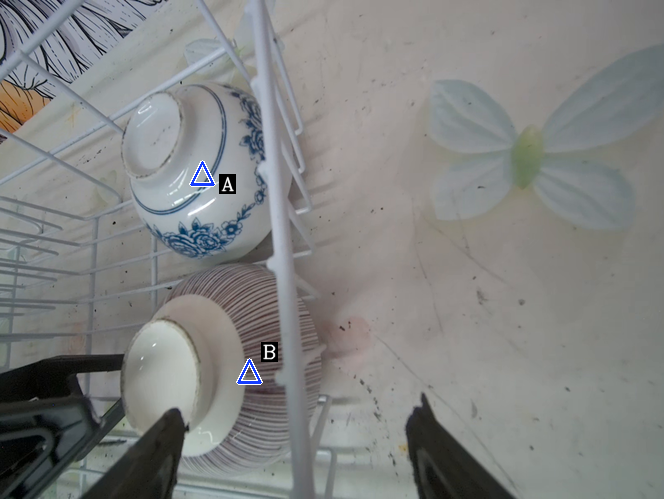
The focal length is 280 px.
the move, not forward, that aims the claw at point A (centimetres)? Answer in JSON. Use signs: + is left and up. {"left_cm": 4.7, "up_cm": 6.2}
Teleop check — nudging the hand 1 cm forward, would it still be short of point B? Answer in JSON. {"value": true}
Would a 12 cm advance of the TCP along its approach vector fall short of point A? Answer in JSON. {"value": false}
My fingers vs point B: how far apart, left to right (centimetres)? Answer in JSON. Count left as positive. {"left_cm": 1.9}
